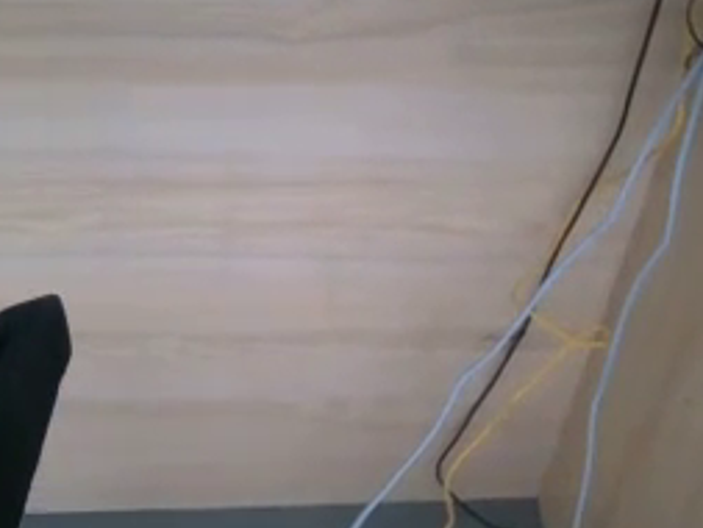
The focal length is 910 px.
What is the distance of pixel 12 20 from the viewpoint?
29.96 inches

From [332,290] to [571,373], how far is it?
12.24 inches

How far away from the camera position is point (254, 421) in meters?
1.089

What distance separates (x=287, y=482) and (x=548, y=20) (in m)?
0.661

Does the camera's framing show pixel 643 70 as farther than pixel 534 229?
No

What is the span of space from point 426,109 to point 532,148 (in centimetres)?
11.0

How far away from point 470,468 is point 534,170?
45.7cm

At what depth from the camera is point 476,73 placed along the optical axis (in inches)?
32.38

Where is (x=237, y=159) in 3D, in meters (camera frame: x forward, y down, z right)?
(0.860, -0.091, -0.106)

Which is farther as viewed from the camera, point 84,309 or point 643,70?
point 84,309

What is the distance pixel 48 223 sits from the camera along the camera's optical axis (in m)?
0.887

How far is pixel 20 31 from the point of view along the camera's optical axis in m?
0.766

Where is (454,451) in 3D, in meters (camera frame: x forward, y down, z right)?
(1.151, 0.242, 0.128)

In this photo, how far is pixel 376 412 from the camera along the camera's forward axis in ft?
3.595

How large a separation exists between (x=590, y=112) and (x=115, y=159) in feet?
1.413

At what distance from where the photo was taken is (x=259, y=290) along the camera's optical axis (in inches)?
37.80

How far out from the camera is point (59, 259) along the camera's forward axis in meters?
0.915

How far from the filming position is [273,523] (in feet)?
3.836

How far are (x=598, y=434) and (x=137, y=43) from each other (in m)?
0.634

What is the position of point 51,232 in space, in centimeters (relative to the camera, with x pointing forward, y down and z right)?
(89.2, -2.7, -28.9)
